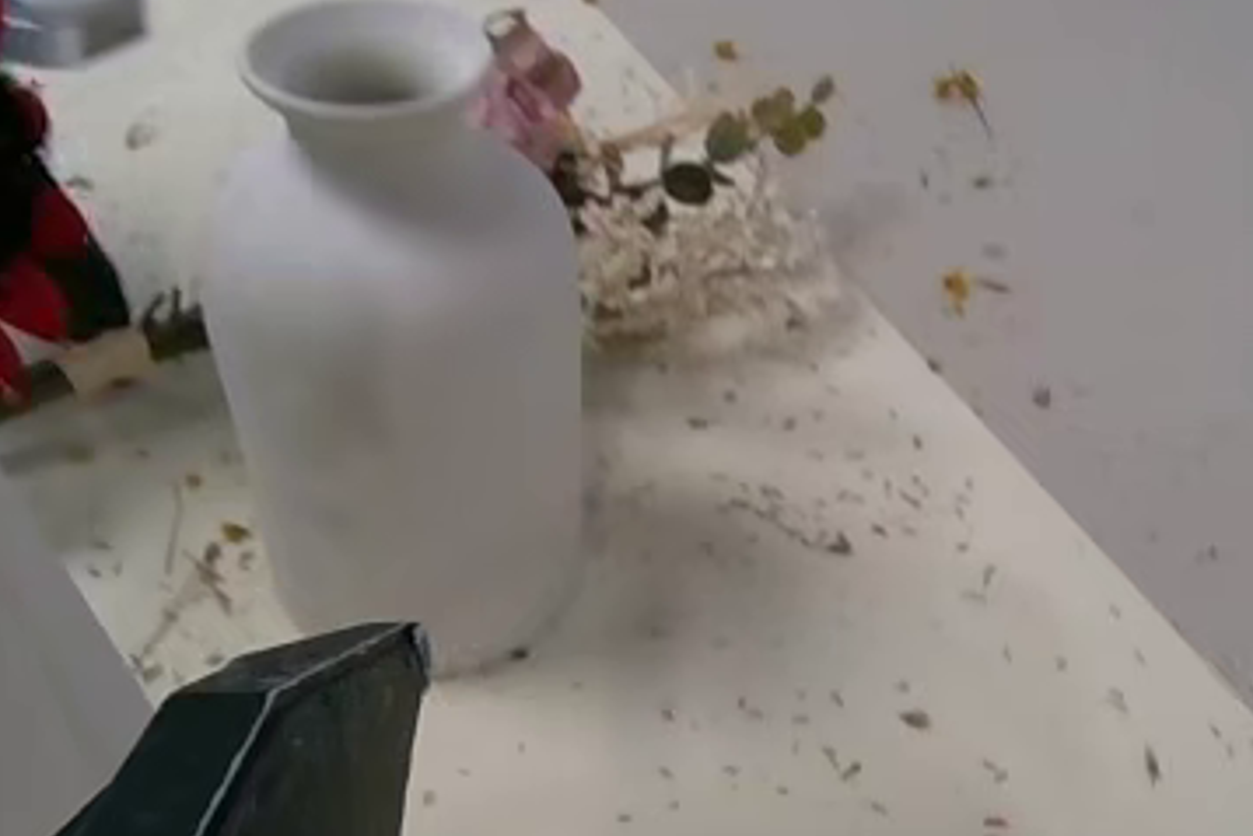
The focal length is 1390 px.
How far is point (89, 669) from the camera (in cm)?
20.5
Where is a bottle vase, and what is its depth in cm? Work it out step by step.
Pixel: (397, 362)
Opposite edges: (212, 341), (583, 330)
Apparent size = sqrt((583 - 212)^2 + (341 - 330)^2) = 371 px
True size ≈ 7.3 cm
Depth = focal length * true size / apparent size = 1390 * 7.3 / 371 = 27.4 cm
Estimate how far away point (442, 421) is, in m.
0.272
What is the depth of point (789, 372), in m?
0.423
